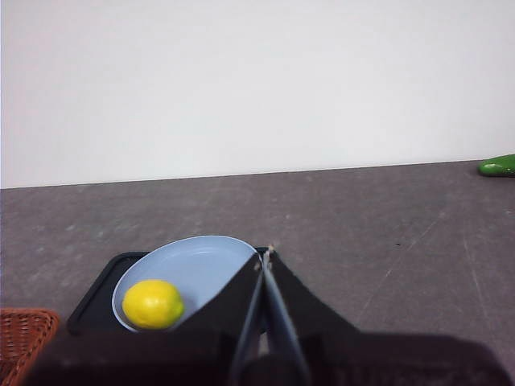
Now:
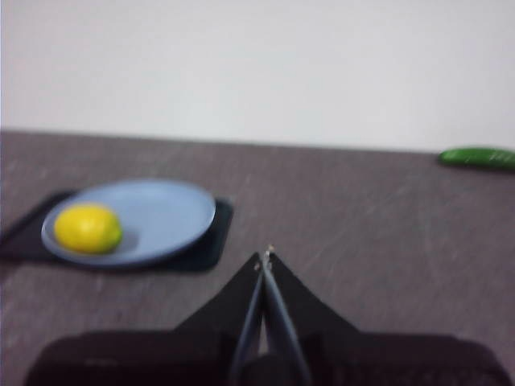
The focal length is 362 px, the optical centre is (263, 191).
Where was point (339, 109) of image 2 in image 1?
[369, 130]
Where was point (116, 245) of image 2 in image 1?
[179, 318]
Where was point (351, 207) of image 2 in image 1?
[393, 241]
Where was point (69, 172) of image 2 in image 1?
[123, 228]
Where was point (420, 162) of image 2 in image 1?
[459, 176]
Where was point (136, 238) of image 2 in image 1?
[194, 300]
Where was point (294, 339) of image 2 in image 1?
on the gripper
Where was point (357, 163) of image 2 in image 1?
[394, 184]
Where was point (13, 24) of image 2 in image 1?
[52, 91]
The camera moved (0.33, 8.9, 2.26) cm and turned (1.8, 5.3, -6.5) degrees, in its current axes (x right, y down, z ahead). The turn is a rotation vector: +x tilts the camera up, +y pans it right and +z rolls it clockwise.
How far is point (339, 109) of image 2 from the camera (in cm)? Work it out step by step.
Same point in image 1: (369, 130)
Lens distortion: small
Corrected for the turn = (369, 130) rotated by (-1.8, -5.3, 6.5) degrees = (339, 153)
Parallax in y = 153 - 109 = 44 px
Pixels from centre = 153 - 191 = -38 px
Depth = (focal length × move down - pixels from centre × move ahead) / parallax = (362 × 8.9 - (-38) × 2.26) / 44 = (3221.8 - (-85.88)) / 44 = 3307.68 / 44 = 75.2 cm
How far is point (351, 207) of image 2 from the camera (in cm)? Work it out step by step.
Same point in image 1: (393, 241)
Lens distortion: small
Corrected for the turn = (393, 241) rotated by (-1.8, -5.3, 6.5) degrees = (350, 263)
Parallax in y = 263 - 207 = 56 px
Pixels from centre = 263 - 191 = 72 px
Depth = (focal length × move down - pixels from centre × move ahead) / parallax = (362 × 8.9 - 72 × 2.26) / 56 = (3221.8 - 162.72) / 56 = 3059.08 / 56 = 54.6 cm
